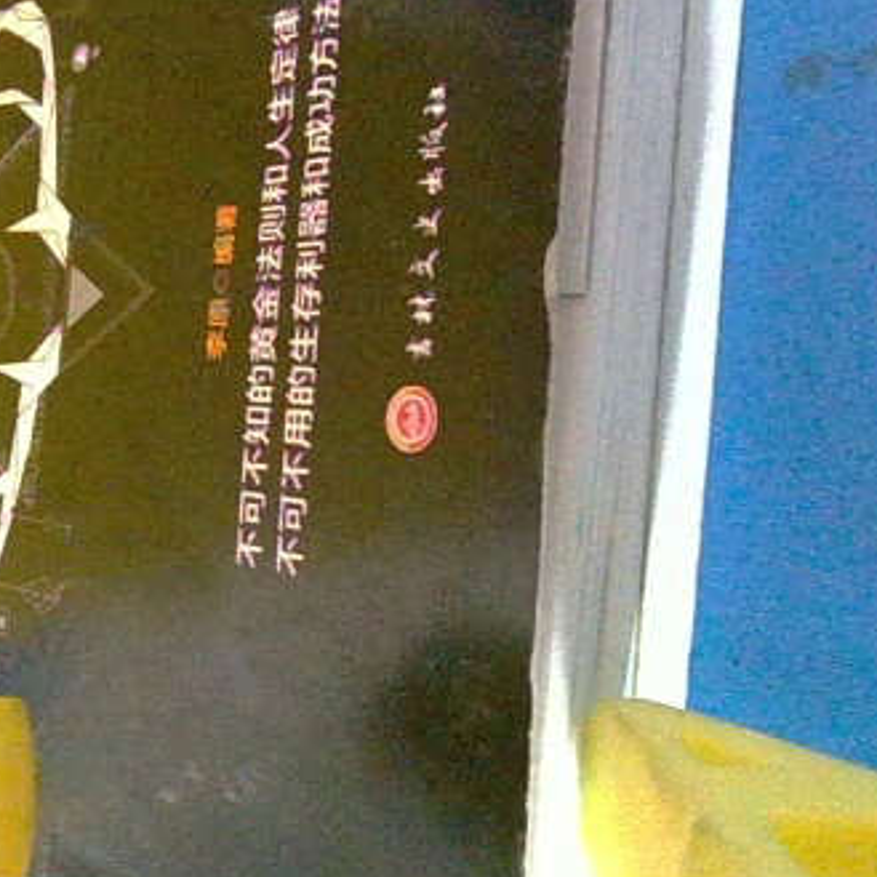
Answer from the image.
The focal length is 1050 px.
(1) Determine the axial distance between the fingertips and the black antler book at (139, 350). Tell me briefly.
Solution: Close to 43 millimeters.
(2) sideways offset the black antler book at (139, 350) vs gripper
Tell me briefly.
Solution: Roughly 20 millimeters to the left.
